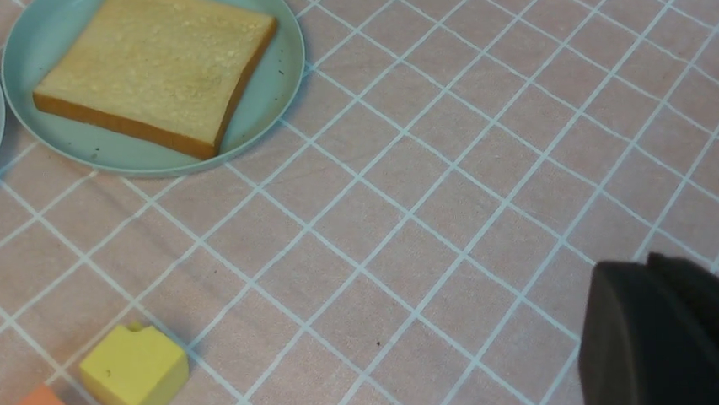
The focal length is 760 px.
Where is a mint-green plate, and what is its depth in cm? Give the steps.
Position in the image: (51, 23)
Edges: (2, 64), (303, 64)
Apparent size = 303 - 2 = 301 px
Real size ≈ 19.0 cm
Depth = focal length * real size / apparent size = 760 * 19.0 / 301 = 48.0 cm
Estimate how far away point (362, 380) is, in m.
0.400
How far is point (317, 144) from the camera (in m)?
0.486
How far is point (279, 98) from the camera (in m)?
0.500
